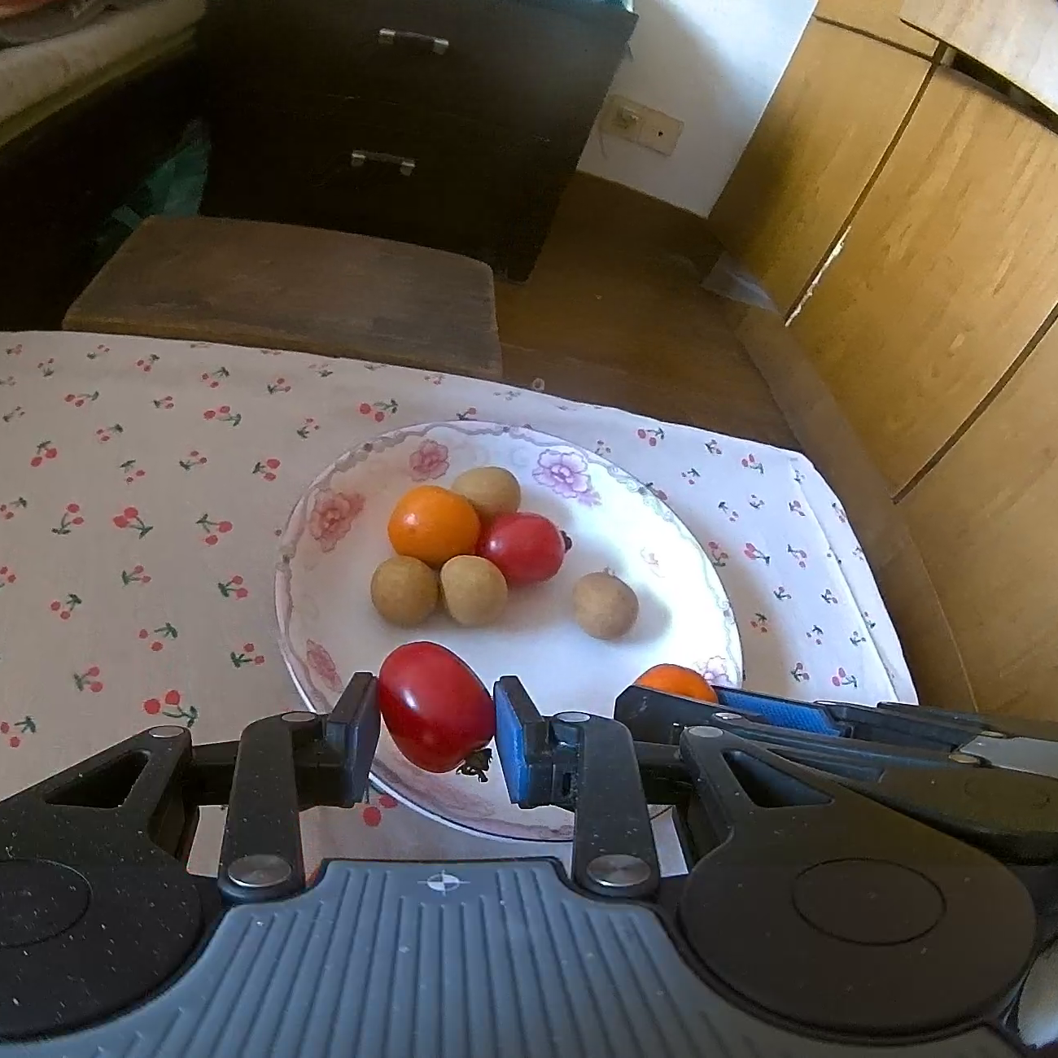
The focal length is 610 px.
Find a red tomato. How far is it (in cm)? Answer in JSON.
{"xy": [522, 548], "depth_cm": 23.8}
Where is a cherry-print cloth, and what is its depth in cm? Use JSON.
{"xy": [38, 570], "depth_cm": 20.8}
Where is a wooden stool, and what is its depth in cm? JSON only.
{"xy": [299, 286], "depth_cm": 36.2}
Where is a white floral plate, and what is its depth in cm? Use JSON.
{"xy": [689, 562], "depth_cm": 25.7}
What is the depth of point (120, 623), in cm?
20.7
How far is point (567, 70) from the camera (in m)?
0.62
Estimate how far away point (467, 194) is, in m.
0.80
